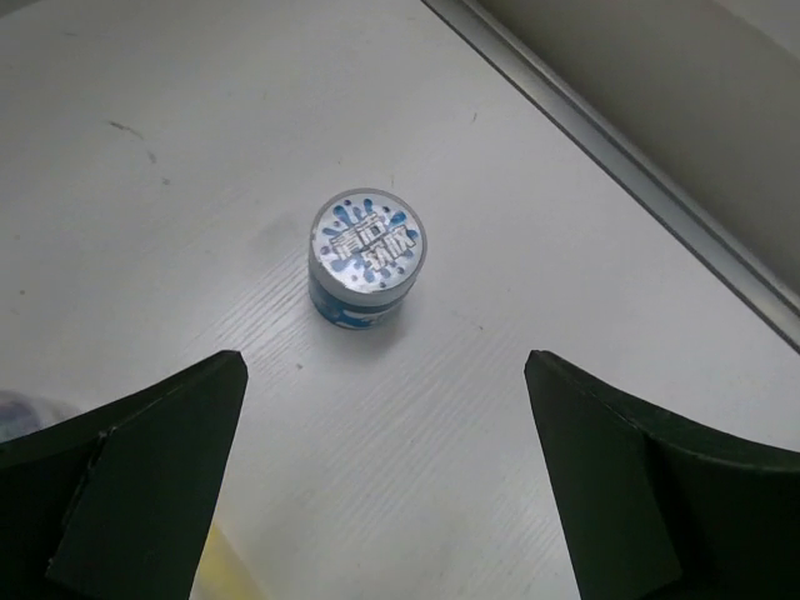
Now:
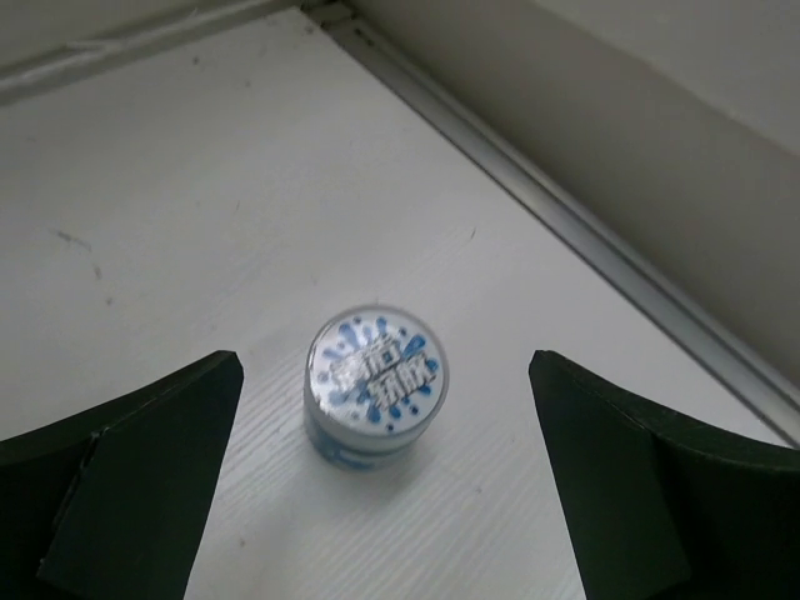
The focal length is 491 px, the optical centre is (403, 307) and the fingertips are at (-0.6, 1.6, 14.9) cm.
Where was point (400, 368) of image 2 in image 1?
[387, 238]
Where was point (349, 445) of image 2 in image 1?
[350, 303]
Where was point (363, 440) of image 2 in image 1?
[361, 297]
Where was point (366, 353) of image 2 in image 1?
[358, 228]
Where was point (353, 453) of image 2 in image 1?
[354, 310]
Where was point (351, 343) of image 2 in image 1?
[345, 221]
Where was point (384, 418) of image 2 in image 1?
[377, 278]
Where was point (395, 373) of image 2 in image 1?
[383, 242]
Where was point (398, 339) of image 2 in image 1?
[382, 216]
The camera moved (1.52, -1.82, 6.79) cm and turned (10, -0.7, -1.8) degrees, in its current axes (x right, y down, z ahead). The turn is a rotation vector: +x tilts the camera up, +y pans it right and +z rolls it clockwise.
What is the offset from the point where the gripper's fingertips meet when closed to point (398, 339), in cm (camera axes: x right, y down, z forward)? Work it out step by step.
Same point in image 1: (382, 216)
Lens distortion: small
Without the rotation = (382, 216) rotated by (-10, 0.7, 1.8) degrees = (390, 302)
Parallax in y = 302 - 339 = -37 px
Pixels from centre = 302 - 307 = -5 px
Depth = (focal length · move down - pixels from centre · move ahead) / parallax = (491 · (-1.82) - (-5) · 6.79) / (-37) = (-893.62 - (-33.95)) / (-37) = -859.67 / (-37) = 23.2 cm
Right of the camera = (x - centre x) · depth / focal length = (398 - 403) · 23.2 / 491 = -0.2 cm
Down from the camera = (y - centre y) · depth / focal length = (339 - 307) · 23.2 / 491 = 1.5 cm
Offset = (right, down, depth) - fingertips = (-0.2, 1.5, 23.2) - (-0.6, 1.6, 14.9) = (0.4, -0.1, 8.3) cm
Between the fingers? no
